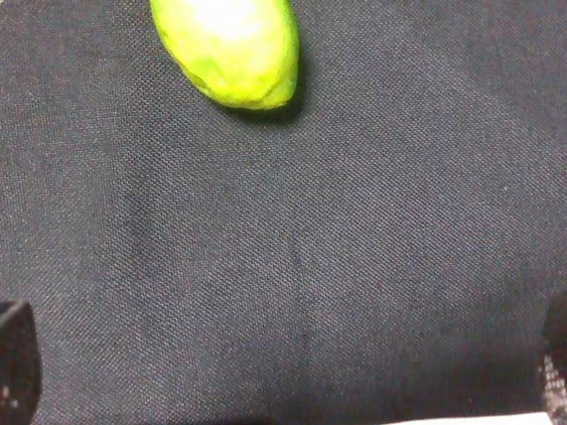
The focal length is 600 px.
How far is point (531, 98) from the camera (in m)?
0.346
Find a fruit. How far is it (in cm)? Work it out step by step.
Location: (226, 27)
Edges: (156, 29), (297, 29)
Size in the image = 297 - 156 = 141 px
True size ~ 6.5 cm
Depth = focal length * true size / size in the image = 600 * 6.5 / 141 = 27.7 cm
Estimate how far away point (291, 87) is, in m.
0.291
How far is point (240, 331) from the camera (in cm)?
32.4
